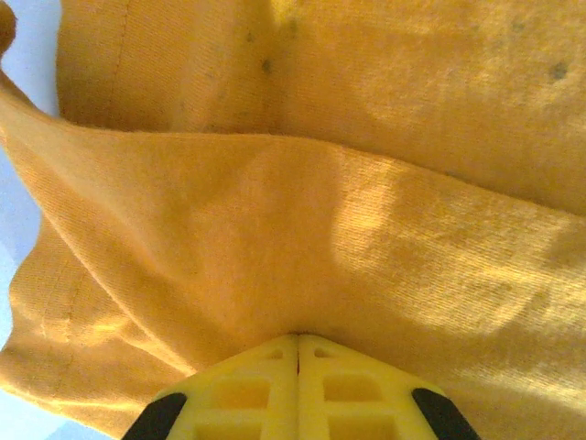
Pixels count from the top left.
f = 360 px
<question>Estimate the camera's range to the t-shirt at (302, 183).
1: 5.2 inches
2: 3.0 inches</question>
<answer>2</answer>
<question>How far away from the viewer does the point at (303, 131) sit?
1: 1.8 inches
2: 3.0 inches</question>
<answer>2</answer>
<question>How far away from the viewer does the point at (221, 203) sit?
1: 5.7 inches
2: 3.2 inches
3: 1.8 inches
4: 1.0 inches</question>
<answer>2</answer>
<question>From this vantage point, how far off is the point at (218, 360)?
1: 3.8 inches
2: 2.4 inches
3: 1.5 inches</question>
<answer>1</answer>
